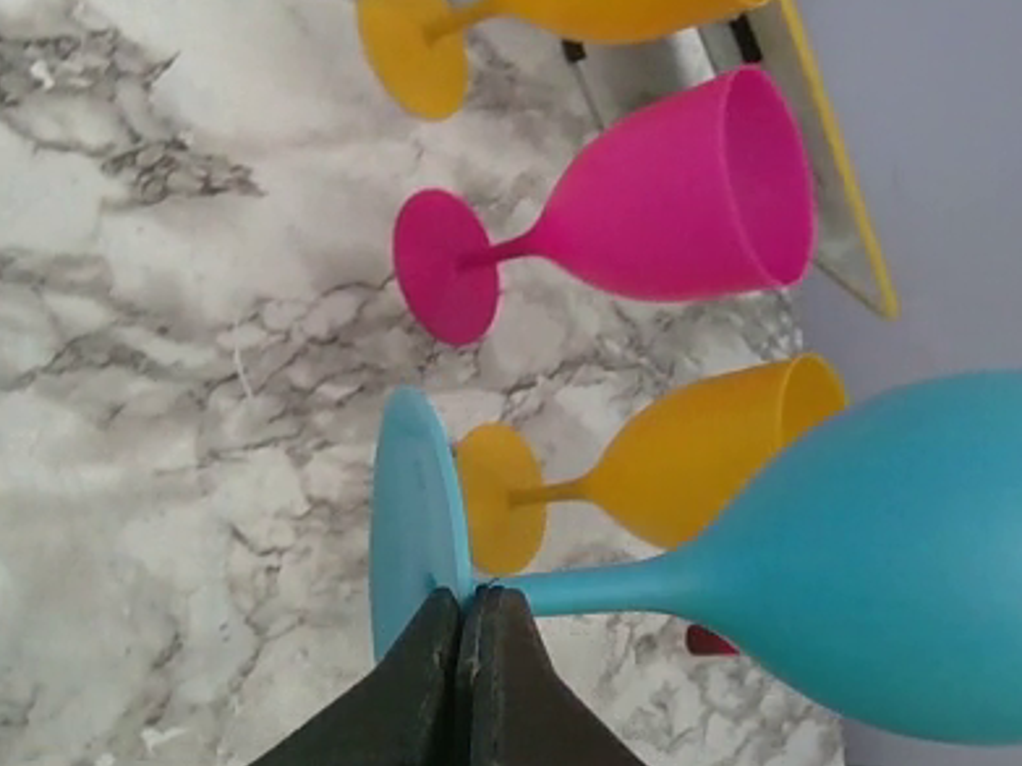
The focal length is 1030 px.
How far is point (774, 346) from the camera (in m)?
0.798
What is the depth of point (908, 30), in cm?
83.1
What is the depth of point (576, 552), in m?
0.557
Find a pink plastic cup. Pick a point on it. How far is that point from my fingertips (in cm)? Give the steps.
Where the fingertips would meet: pixel (469, 609), depth ≈ 14.9 cm
Pink plastic cup: pixel (686, 205), depth ≈ 37.1 cm
Ahead = object depth − fingertip depth = 37.1 − 14.9 = 22.2 cm
Right of the fingertips ≈ 6.8 cm
Down from the fingertips ≈ -11.9 cm
Distance = √(ahead² + right² + down²) = √(22.2² + 6.8² + (-11.9)²) = 26.1 cm
